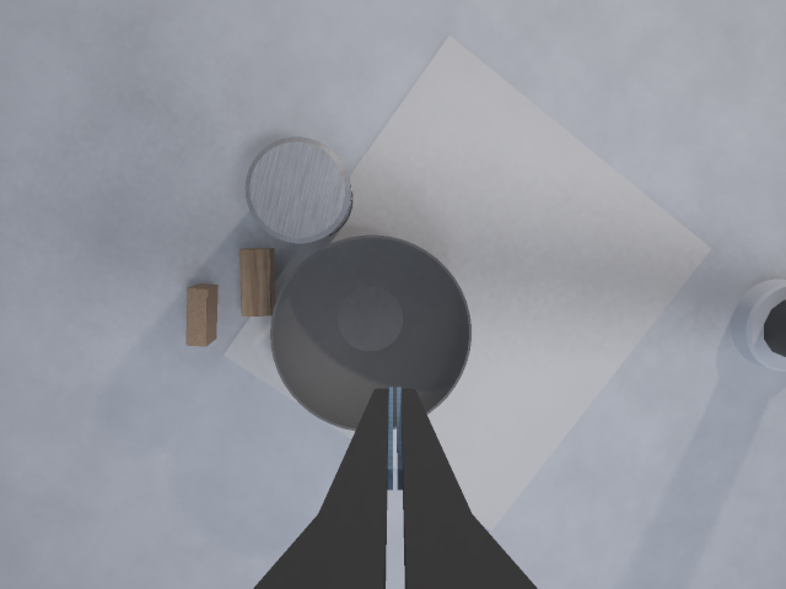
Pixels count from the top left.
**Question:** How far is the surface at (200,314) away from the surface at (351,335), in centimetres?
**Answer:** 13.6 centimeters

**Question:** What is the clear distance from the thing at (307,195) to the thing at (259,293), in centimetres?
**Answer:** 2.0 centimeters

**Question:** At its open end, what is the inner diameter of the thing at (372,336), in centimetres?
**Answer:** 15.7 centimeters

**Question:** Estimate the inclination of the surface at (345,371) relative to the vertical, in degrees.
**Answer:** 46°

